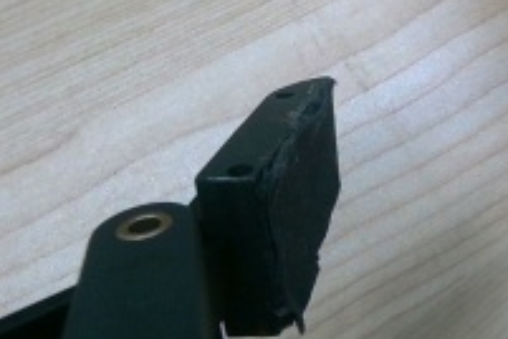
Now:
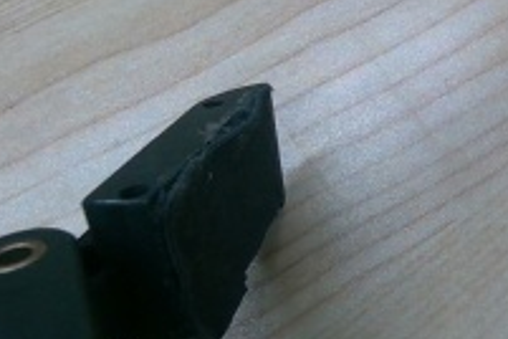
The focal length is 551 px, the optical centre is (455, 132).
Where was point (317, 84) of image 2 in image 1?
[358, 163]
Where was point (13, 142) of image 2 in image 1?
[119, 203]
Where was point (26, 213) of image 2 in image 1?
hidden
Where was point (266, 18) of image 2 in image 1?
hidden
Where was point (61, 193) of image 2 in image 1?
hidden
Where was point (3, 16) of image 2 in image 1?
[101, 93]
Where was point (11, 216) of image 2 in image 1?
hidden
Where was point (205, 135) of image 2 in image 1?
on the gripper
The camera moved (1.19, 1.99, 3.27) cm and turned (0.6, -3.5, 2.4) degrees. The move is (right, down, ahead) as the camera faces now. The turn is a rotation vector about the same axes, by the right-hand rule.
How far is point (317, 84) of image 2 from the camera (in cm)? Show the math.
In image 1: (358, 163)
Lens distortion: small
With the camera's turn undone = (358, 163) rotated by (-0.6, 3.5, -2.4) degrees = (394, 172)
Disparity in y = 172 − 84 = 88 px
Pixels from centre = 172 − 132 = 40 px
Depth = (focal length × move down − pixels from centre × move ahead) / disparity = (551 × 1.99 − 40 × 3.27) / 88 = (1096.49 − 130.8) / 88 = 965.69 / 88 = 11.0 cm
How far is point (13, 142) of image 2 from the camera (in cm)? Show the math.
In image 1: (119, 203)
Lens distortion: too large to triangulate
Estimated depth ≈ 10.4 cm
